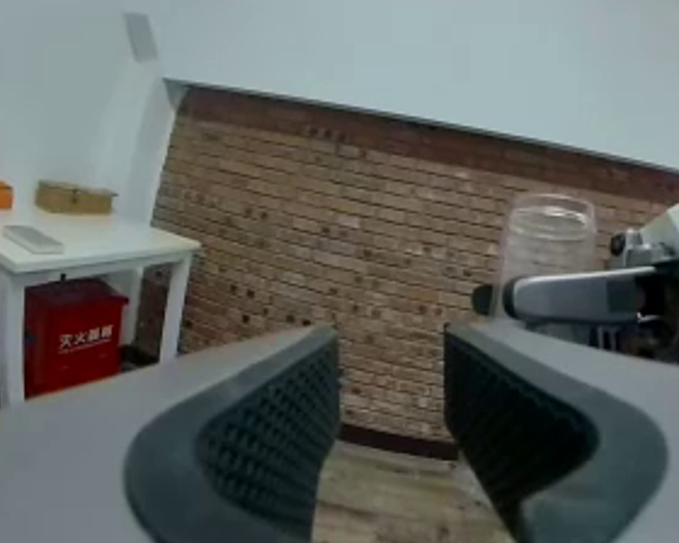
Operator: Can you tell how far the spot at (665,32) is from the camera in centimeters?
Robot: 97
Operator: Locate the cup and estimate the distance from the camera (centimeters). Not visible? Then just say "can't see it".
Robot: (546,243), 23cm
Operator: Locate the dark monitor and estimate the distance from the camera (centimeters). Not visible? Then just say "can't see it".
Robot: can't see it
